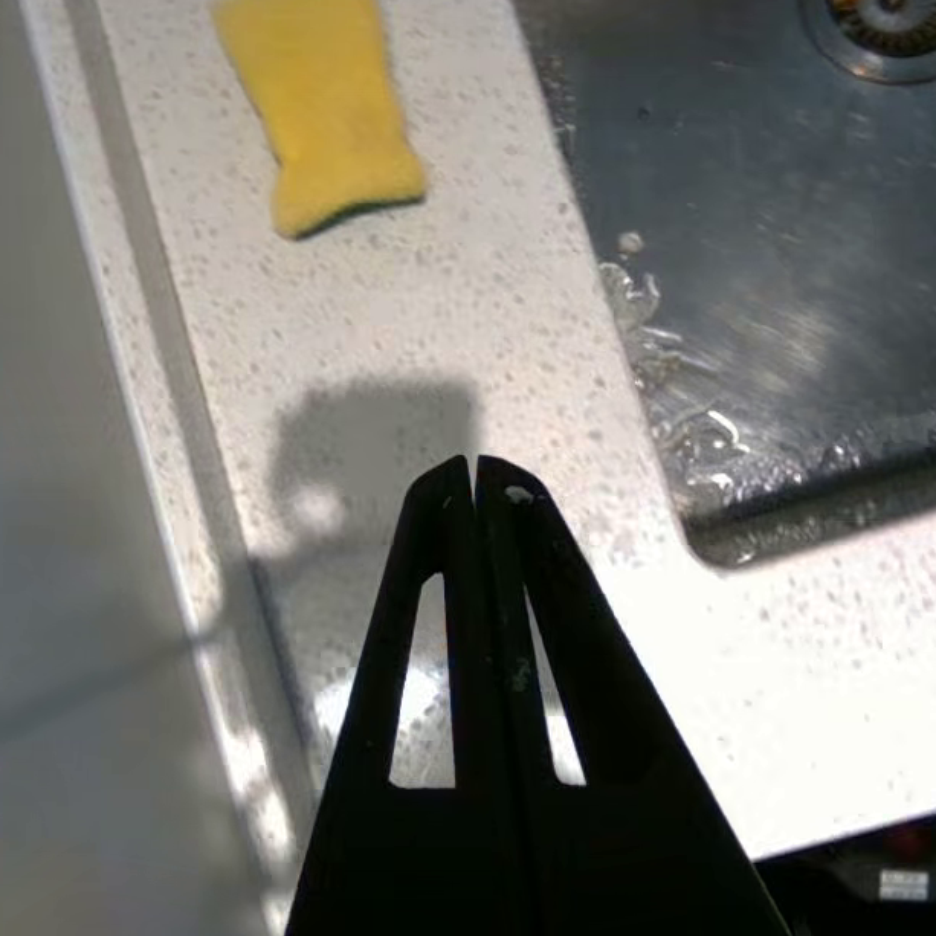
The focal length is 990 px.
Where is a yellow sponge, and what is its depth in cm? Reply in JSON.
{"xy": [303, 37], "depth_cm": 36.0}
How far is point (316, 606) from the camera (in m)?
0.36
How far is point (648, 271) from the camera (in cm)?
57.6
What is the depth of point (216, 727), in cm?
32.4
